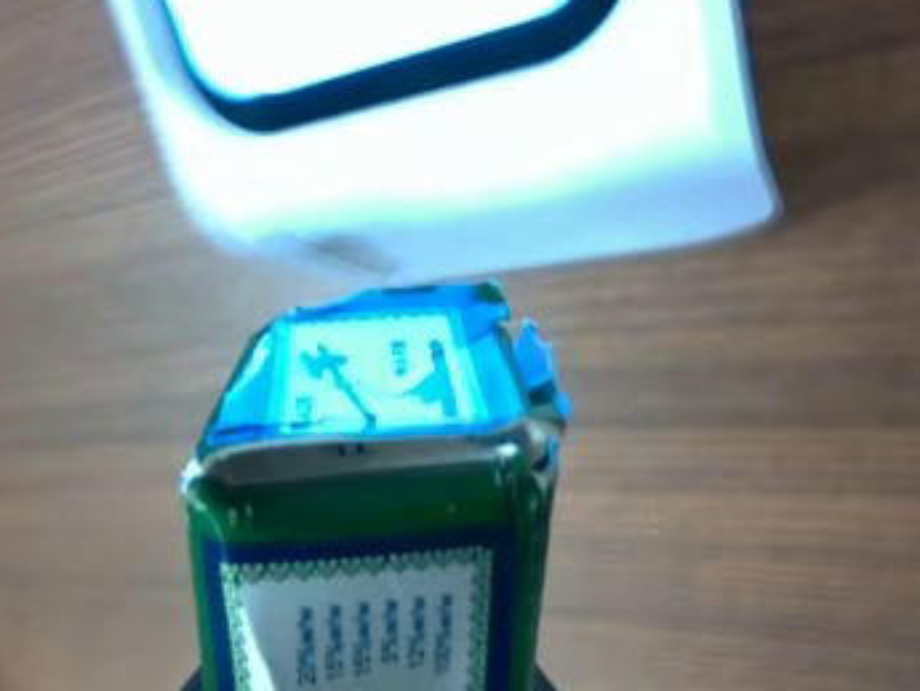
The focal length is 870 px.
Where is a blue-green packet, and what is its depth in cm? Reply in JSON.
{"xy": [372, 470], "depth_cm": 5.6}
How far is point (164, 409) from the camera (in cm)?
24.2
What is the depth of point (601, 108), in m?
0.113
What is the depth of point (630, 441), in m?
0.177
